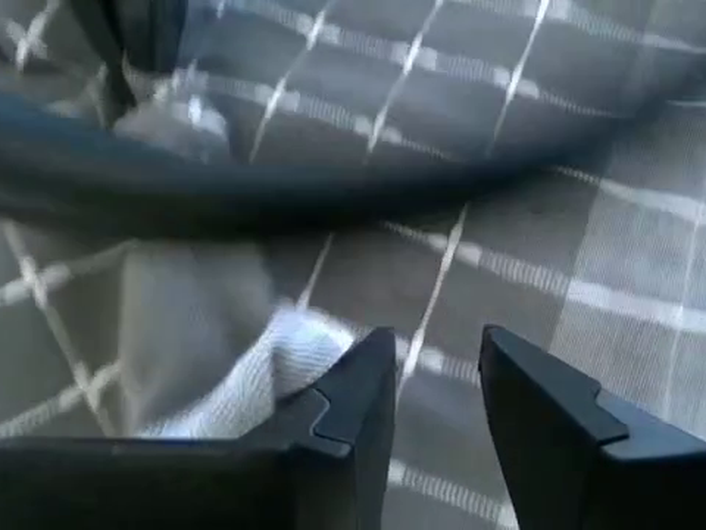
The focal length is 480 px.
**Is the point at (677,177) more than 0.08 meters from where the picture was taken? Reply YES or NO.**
YES.

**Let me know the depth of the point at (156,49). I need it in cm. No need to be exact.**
15 centimeters.

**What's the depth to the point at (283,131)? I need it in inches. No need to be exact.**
6 inches.

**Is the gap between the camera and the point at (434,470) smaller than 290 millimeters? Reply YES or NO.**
YES.

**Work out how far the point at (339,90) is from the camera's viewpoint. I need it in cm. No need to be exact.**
16 centimeters.

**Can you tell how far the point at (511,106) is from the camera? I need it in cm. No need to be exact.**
15 centimeters.

